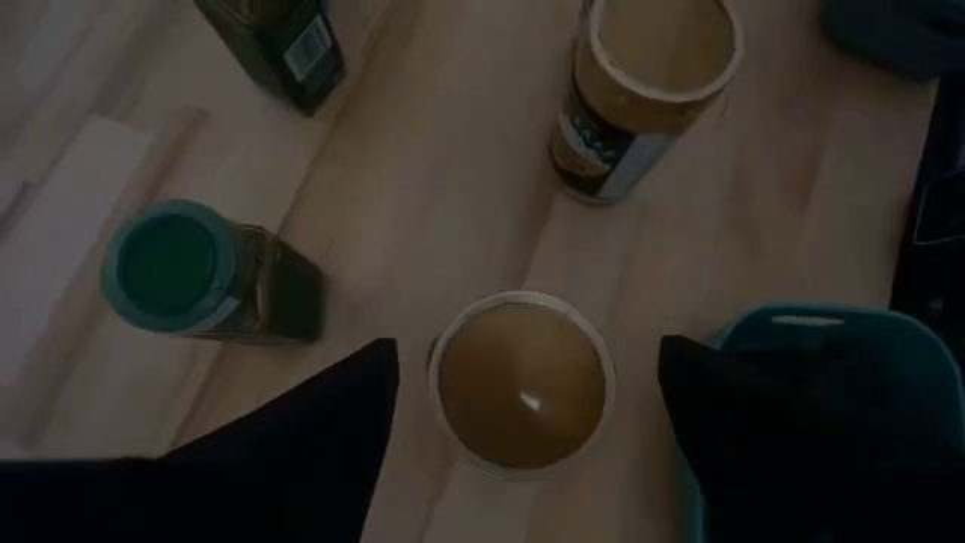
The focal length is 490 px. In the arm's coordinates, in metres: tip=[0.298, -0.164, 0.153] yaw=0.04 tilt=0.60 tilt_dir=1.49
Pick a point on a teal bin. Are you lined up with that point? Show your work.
Teal bin: at (915, 359)
Spot straight below the gripper: (506, 372)
Gap right in the image ≈ 0.189 m
Gap up in the image ≈ 0.007 m
Image right, in the arm's axes = (cos(yaw), sin(yaw)) = (cos(0.04), sin(0.04)) = (0.999, 0.040)
Image up, in the arm's axes = (-sin(yaw), cos(yaw)) = (-0.040, 0.999)
Move = gap right × image right + gap up × image up = 0.189 × (0.999, 0.040) + 0.007 × (-0.040, 0.999) = (0.189, 0.015) m
New position = tip + move = (0.298, -0.164) + (0.189, 0.015) = (0.487, -0.149) m
Distance to move = √(0.189² + 0.015²) = 0.190 m
Lined up (within 0.02 m)? 0.190 ≥ 0.02, so no
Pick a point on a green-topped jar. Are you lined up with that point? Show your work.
Green-topped jar: at (205, 278)
Spot straight below the gripper: (506, 372)
Gap right in the image ≈ -0.099 m
Gap up in the image ≈ 0.030 m
Image right, in the arm's axes = (cos(yaw), sin(yaw)) = (cos(0.04), sin(0.04)) = (0.999, 0.040)
Image up, in the arm's axes = (-sin(yaw), cos(yaw)) = (-0.040, 0.999)
Move = gap right × image right + gap up × image up = -0.099 × (0.999, 0.040) + 0.030 × (-0.040, 0.999) = (-0.100, 0.026) m
New position = tip + move = (0.298, -0.164) + (-0.100, 0.026) = (0.198, -0.138) m
Distance to move = √((-0.100)² + 0.026²) = 0.103 m
Lined up (within 0.02 m)? 0.103 ≥ 0.02, so no
